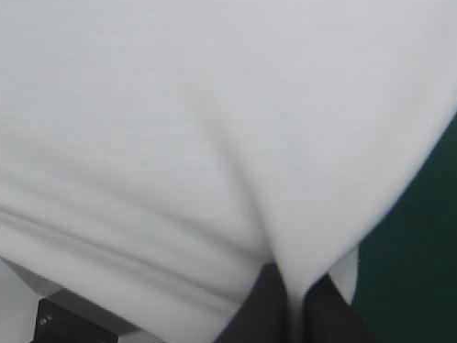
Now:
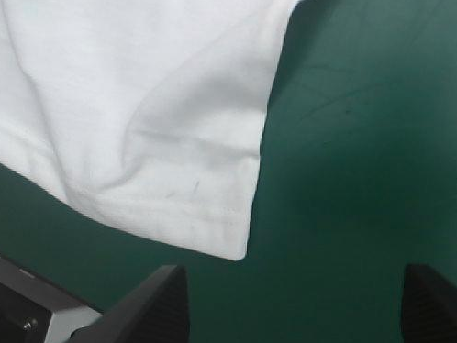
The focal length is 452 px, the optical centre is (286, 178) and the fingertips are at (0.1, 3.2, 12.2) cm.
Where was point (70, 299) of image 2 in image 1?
[133, 325]
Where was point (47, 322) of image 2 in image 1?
out of view
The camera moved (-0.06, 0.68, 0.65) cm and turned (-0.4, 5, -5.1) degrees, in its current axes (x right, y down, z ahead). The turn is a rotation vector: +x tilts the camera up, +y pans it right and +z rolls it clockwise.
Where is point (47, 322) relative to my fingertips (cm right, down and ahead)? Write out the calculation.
Same point in image 1: out of view, so can't triangulate
Depth by eye ≈ 24.6 cm
Right of the camera ≈ -12.8 cm
Down from the camera ≈ 7.7 cm
Offset = (right, down, depth) − fingertips = (-12.8, 7.7, 24.6) − (0.1, 3.2, 12.2) = (-12.9, 4.5, 12.4) cm
Between the fingers? no
